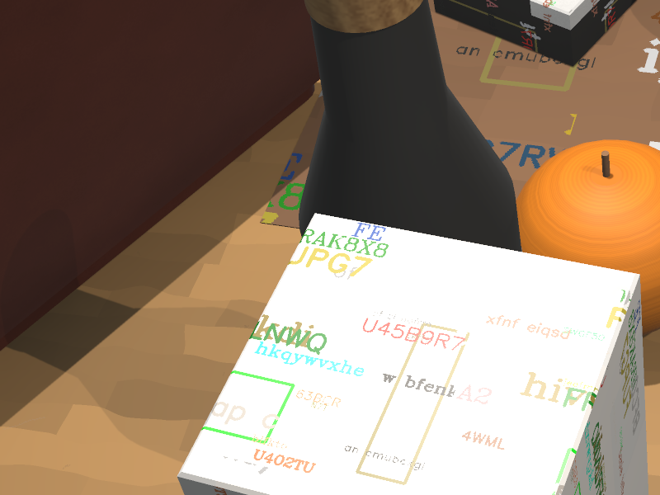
Please determine whether the spot at pixel (524, 207) is closer to the camera than the spot at pixel (305, 278).
Answer: no
Let me know the depth of the spot at pixel (362, 220). Report lengths in cm. Just the number.
Answer: 43.5
I want to know how far the spot at pixel (377, 360) is from the camera. Report lengths in cm. Just the number.
Answer: 33.3
How far is the spot at pixel (288, 81) to the spot at pixel (217, 132) in cm? Just the number.
Answer: 4.0
How far does the camera sit from the spot at pixel (288, 81) in cm? Just the number.
Answer: 67.5
Find the depth of the spot at pixel (200, 54). Report lengths in cm. Just the number.
Answer: 60.8
How far back from the lens is the spot at pixel (217, 132) in cm? Just the number.
Answer: 65.7
Measure the straight-line distance from the spot at pixel (377, 360) to the spot at pixel (362, 220). Report lengths in cm. Just the number.
Answer: 10.6
